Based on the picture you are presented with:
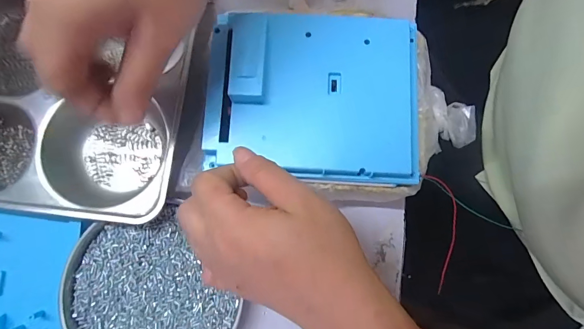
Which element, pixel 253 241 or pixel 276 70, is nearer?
pixel 253 241

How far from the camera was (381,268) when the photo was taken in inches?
11.21

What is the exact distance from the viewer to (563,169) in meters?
0.196

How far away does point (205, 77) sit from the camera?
28.5cm

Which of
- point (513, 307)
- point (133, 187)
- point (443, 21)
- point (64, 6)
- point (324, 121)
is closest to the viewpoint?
point (64, 6)

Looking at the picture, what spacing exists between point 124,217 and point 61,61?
0.424 ft

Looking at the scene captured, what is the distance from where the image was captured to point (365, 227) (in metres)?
0.294

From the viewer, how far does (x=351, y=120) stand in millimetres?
249

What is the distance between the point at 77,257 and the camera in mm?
268

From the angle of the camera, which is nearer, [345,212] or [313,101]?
[313,101]

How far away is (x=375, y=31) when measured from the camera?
0.851 feet

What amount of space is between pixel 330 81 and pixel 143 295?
0.730 feet

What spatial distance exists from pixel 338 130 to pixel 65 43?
0.553 ft

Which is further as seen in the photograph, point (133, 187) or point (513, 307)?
point (513, 307)

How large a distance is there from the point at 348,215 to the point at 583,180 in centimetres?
15.9

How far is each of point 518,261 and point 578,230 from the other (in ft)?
0.644

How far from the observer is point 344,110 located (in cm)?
25.0

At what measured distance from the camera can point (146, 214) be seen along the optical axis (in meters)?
0.254

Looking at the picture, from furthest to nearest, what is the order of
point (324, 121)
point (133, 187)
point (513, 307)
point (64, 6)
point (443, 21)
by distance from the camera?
point (443, 21) > point (513, 307) > point (133, 187) > point (324, 121) > point (64, 6)

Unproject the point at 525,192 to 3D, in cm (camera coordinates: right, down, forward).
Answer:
(15.1, 1.8, 22.1)

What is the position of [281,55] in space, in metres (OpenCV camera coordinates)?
(-0.008, -0.081, 0.255)

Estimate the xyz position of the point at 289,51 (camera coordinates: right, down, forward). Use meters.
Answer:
(-0.002, -0.084, 0.256)

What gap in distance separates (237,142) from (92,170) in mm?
142
